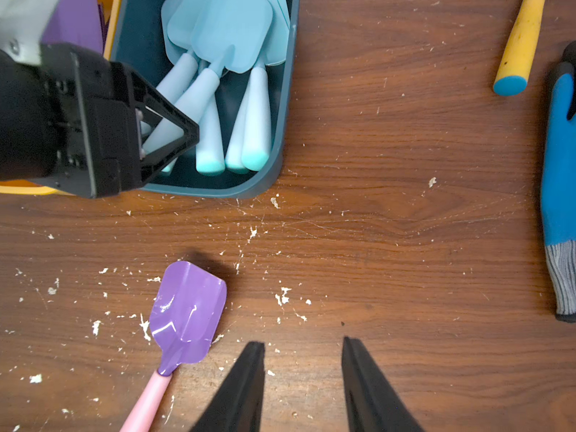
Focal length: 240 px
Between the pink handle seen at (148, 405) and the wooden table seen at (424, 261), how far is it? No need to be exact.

0.29 metres

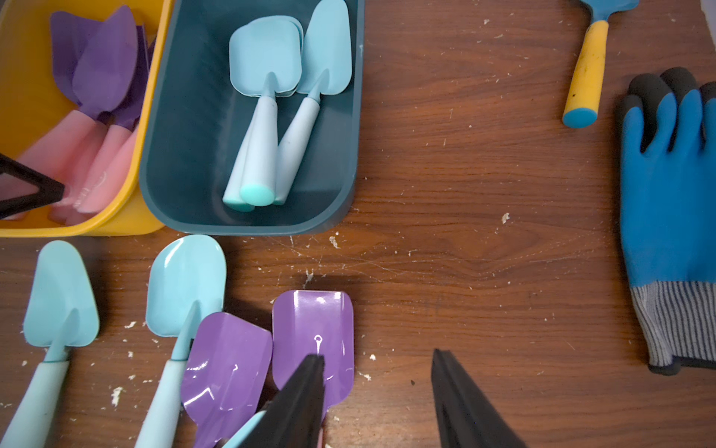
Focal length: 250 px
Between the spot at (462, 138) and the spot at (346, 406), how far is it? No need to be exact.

0.26 metres

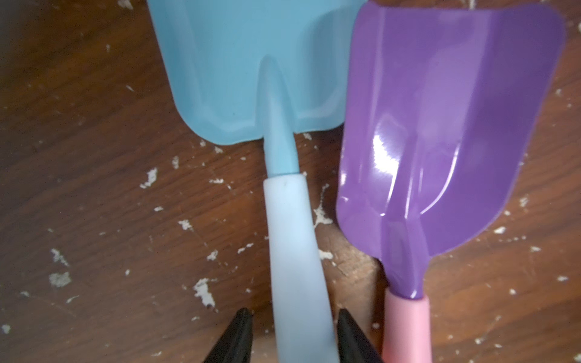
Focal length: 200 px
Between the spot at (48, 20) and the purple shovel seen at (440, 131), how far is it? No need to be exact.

0.16 metres

